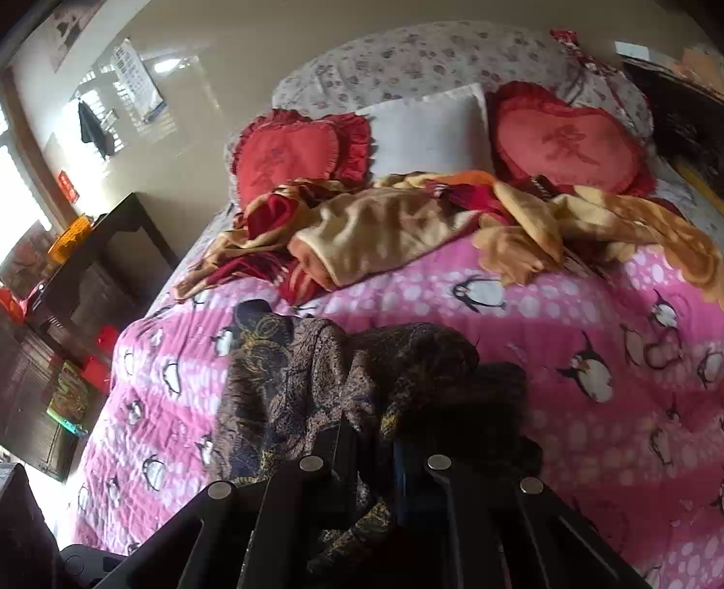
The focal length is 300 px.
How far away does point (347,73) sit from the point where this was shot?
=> About 642 mm
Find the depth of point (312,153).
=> About 633 mm
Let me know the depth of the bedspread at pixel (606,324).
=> About 195 mm
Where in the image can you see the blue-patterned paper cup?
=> This photo doesn't show any blue-patterned paper cup.
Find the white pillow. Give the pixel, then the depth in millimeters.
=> (427,131), 574 mm
